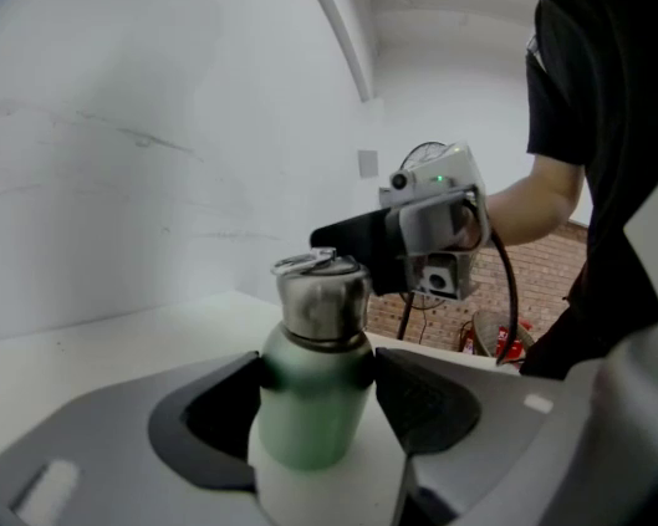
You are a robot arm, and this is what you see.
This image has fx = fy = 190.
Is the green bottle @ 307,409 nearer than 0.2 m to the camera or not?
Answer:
yes
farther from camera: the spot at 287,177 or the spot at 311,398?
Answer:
the spot at 287,177
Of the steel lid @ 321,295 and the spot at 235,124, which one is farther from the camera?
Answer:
the spot at 235,124
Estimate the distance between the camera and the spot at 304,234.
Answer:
0.737 m
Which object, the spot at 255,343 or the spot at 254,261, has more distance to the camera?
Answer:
the spot at 254,261
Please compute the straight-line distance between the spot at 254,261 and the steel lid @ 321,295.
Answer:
0.449 m
